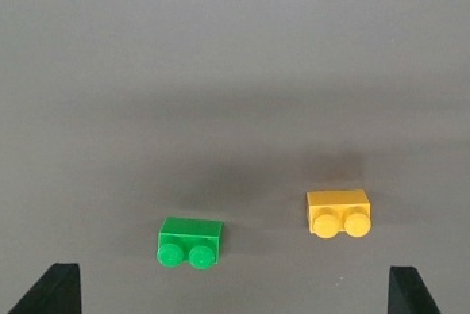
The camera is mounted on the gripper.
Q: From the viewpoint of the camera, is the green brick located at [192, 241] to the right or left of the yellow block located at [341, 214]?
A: left
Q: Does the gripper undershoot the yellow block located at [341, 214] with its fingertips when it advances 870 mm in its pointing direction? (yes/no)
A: no
